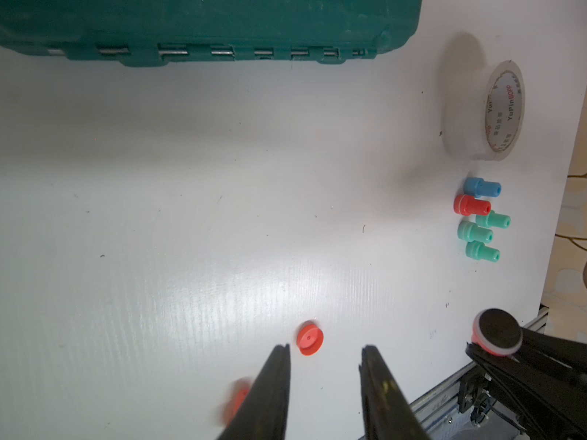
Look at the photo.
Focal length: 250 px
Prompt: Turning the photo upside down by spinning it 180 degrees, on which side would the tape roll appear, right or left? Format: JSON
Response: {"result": "left"}

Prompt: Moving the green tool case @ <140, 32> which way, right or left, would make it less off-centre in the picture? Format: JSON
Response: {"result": "right"}

